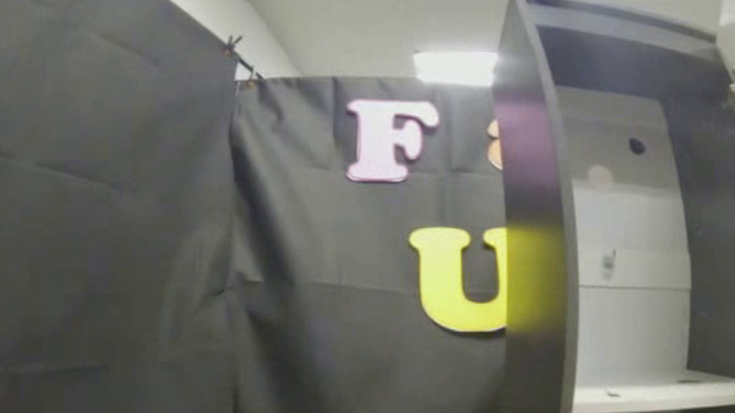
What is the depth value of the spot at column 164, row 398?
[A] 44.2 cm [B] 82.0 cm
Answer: B
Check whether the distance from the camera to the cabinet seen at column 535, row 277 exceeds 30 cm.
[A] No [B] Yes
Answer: B
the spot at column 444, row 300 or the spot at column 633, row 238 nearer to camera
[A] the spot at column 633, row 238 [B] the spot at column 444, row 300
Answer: A
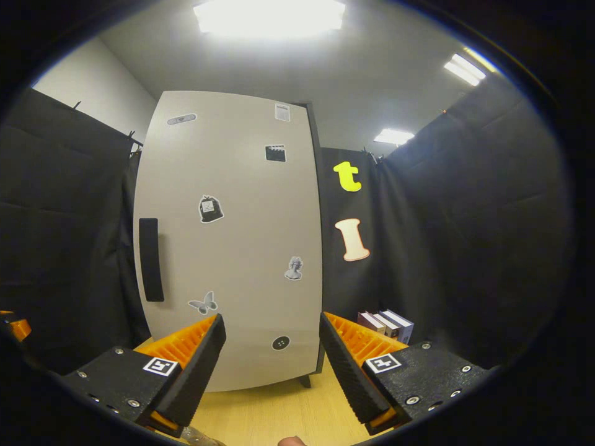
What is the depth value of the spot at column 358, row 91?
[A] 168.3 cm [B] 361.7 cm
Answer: A
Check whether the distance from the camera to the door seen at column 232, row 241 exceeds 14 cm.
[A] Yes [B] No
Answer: A
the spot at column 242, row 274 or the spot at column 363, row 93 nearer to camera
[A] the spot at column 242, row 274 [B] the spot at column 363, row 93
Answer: A
